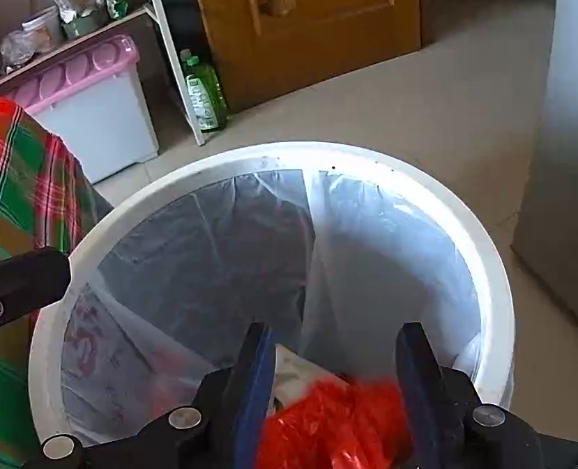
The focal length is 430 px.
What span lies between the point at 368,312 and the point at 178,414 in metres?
0.23

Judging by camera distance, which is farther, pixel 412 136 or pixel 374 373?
pixel 412 136

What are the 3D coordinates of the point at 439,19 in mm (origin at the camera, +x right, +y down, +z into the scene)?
(678, -1003, 1725)

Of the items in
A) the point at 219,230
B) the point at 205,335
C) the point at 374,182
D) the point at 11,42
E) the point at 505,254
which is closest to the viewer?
the point at 374,182

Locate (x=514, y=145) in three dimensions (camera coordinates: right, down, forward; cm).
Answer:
(59.1, -23.7, 100.5)

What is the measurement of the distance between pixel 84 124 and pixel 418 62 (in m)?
1.12

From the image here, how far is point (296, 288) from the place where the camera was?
0.34 metres

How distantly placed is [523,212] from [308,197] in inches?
19.83

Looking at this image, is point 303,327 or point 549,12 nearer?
point 303,327

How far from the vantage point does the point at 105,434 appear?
0.636 feet

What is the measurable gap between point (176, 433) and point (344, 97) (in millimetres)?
1301

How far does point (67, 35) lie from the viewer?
1088 mm

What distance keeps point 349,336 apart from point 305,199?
111 millimetres

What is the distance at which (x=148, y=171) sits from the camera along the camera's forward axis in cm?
116.5

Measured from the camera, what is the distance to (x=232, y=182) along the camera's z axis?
285 mm

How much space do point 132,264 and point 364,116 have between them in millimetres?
1038

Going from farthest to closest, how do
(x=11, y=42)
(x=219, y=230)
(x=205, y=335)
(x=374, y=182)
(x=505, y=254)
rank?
(x=11, y=42)
(x=505, y=254)
(x=205, y=335)
(x=219, y=230)
(x=374, y=182)

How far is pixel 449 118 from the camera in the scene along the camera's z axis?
44.36 inches

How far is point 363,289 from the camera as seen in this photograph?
0.29 metres

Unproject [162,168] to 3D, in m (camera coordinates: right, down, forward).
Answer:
(-0.359, -0.184, 1.165)

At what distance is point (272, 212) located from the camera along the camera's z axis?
0.30 meters

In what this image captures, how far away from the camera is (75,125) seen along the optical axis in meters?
1.02

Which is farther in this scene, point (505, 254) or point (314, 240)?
point (505, 254)
